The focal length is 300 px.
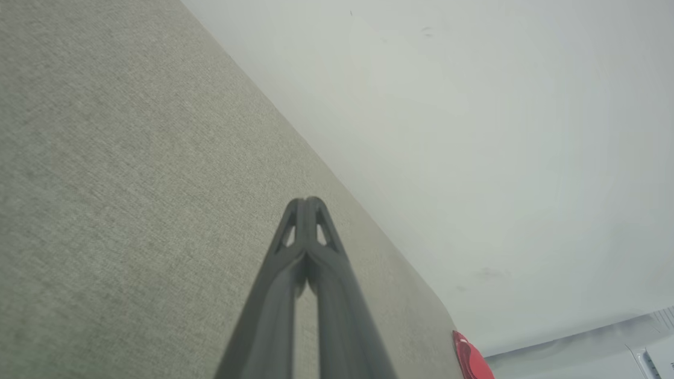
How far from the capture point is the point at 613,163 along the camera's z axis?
0.717 metres

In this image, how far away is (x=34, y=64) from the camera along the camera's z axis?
0.151 metres

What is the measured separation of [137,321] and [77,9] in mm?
223

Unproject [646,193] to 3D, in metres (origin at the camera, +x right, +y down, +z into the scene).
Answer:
(0.803, 0.012, 0.777)

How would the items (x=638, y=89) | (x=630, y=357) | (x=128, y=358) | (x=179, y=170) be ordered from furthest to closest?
(x=630, y=357) → (x=638, y=89) → (x=179, y=170) → (x=128, y=358)

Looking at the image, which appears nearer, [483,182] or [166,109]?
[166,109]

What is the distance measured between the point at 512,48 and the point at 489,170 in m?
0.273

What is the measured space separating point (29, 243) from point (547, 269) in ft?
3.804

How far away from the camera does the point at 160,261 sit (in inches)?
6.50

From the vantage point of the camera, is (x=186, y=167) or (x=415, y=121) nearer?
(x=186, y=167)

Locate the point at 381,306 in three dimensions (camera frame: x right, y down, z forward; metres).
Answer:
(0.054, 0.144, 0.371)

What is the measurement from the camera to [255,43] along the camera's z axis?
541 mm

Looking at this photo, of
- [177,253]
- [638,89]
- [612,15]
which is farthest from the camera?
[638,89]

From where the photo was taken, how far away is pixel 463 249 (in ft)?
2.879

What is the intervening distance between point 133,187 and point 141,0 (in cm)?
22.0

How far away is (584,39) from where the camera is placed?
54.8 centimetres

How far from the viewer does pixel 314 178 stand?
1.311 feet

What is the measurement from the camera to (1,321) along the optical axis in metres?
0.103

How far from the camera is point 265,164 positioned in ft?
1.006

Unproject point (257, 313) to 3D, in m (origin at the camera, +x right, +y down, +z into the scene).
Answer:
(-0.017, 0.026, 0.062)

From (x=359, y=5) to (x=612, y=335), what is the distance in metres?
1.527

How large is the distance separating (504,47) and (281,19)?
0.413m

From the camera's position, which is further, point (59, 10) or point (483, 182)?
point (483, 182)
